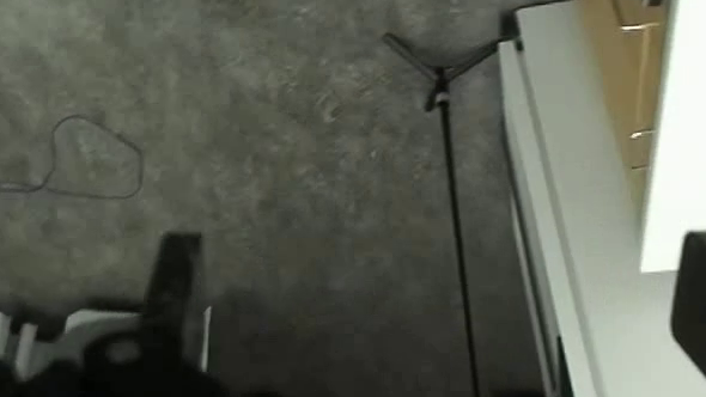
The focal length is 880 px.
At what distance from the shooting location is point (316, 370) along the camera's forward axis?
4.26m

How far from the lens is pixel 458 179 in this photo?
10.412 feet

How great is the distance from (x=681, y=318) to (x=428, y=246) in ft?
10.84

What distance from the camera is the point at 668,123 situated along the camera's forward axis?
1.49 meters

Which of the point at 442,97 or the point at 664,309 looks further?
the point at 442,97

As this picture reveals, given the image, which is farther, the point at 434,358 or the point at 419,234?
the point at 434,358

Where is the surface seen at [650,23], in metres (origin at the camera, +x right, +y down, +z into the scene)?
(0.499, -0.299, 1.534)

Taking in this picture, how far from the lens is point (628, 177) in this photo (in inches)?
80.89

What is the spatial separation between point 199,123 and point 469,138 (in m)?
0.91

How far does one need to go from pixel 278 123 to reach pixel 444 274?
115.9cm

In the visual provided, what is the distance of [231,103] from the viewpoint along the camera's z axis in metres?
2.72

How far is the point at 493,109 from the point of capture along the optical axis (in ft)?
9.45

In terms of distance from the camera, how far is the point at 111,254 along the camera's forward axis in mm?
3370

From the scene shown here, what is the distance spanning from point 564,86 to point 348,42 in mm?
615

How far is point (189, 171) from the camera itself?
9.788 ft

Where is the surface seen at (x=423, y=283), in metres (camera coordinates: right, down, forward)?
(0.280, 0.350, 3.684)

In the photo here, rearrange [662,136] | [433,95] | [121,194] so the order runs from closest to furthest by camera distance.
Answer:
[662,136] → [433,95] → [121,194]

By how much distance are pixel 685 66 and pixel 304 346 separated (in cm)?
291.1

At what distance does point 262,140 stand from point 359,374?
6.001 feet

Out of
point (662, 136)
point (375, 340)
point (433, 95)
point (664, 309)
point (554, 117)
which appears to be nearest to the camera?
point (662, 136)

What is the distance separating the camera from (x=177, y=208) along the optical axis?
3143 mm

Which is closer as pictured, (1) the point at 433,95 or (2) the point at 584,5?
(2) the point at 584,5

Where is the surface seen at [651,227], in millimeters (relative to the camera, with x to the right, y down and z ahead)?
(559, 53, 1733)
